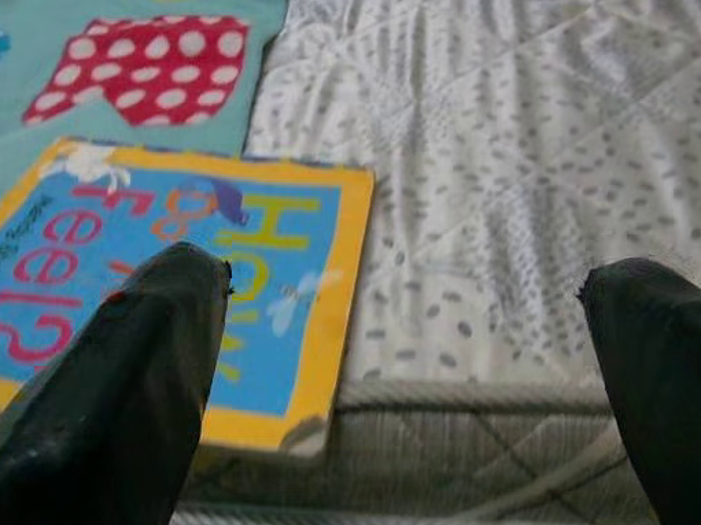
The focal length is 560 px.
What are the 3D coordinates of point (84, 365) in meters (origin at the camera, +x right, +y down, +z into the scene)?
(-0.030, 0.011, 0.063)

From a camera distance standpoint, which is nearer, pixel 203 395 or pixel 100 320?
pixel 100 320

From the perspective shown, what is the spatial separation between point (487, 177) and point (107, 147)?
0.204 meters

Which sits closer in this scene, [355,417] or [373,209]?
[355,417]

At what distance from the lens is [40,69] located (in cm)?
36.9

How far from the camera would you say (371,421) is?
207 millimetres

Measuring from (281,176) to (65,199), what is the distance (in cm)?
10.5

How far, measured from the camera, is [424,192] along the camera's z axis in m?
0.283

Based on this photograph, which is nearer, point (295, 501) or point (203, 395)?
point (203, 395)

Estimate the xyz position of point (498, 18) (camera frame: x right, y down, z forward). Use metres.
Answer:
(0.109, -0.179, 0.401)

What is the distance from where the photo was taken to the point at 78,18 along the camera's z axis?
0.413 meters

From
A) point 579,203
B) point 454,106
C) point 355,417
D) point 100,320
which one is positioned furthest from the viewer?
point 454,106

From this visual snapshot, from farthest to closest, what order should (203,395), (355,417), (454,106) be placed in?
(454,106) → (355,417) → (203,395)

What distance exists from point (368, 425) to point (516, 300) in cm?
8.3

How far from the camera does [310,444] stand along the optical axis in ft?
0.621

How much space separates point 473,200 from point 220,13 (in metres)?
0.259

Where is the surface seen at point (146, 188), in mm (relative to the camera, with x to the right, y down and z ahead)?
(-101, -37, 279)

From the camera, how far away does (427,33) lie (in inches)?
15.38

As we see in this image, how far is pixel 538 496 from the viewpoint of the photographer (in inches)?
8.48

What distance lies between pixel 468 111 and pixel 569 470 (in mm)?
207

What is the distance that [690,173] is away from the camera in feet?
0.934

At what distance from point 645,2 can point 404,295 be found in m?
0.338

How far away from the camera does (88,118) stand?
12.97 inches
